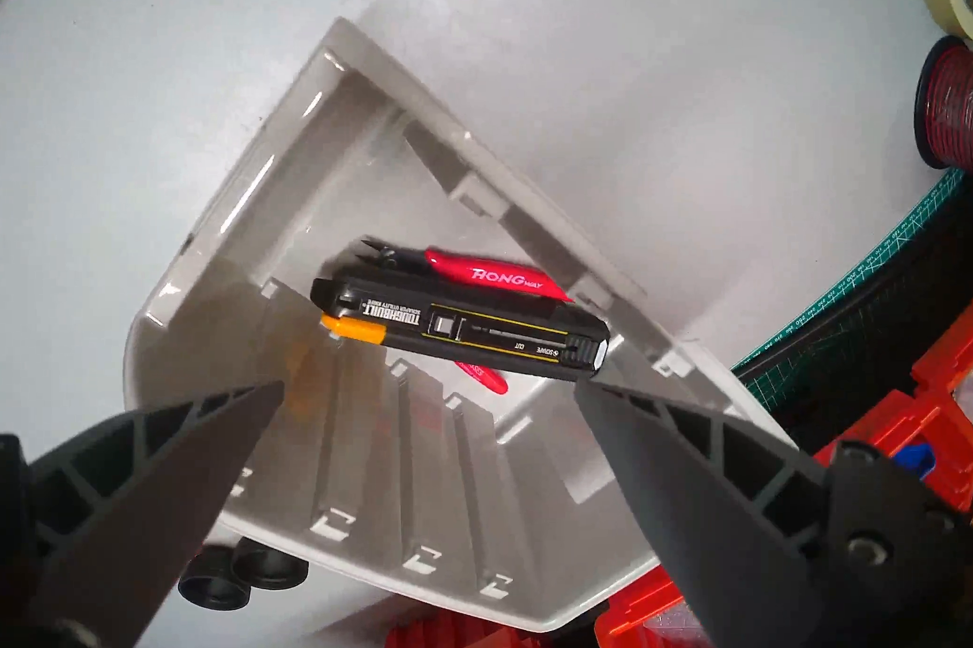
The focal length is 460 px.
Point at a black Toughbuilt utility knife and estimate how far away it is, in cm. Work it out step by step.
Location: (461, 331)
Edges: (311, 293), (607, 349)
Size in pixels = sqrt((607 - 311)**2 + (349 - 293)**2) = 301 px
Physical size ~ 16.2 cm
Distance from the camera = focal length * physical size / size in pixels = 460 * 16.2 / 301 = 24.8 cm
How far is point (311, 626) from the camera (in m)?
0.408
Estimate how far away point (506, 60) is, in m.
0.208
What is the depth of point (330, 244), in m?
0.239
